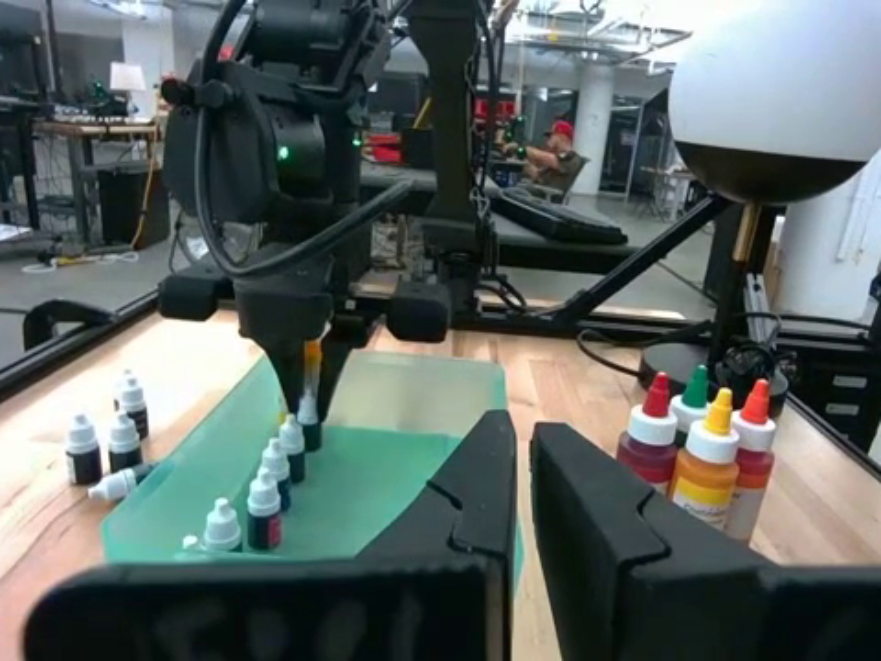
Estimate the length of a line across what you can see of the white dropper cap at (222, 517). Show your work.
Real span ≈ 2.8 cm
Edges: (222, 498), (222, 549)
Apparent span = 549 − 498 = 51 px
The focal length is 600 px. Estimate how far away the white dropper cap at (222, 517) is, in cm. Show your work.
Depth = focal length × real span / apparent span = 600 × 2.8 / 51 = 32.9 cm
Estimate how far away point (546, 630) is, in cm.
35.2
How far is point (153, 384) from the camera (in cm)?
60.9
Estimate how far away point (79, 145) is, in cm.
359.2
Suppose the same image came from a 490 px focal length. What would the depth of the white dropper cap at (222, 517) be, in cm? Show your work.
Depth = focal length × real span / apparent span = 490 × 2.8 / 51 = 26.9 cm
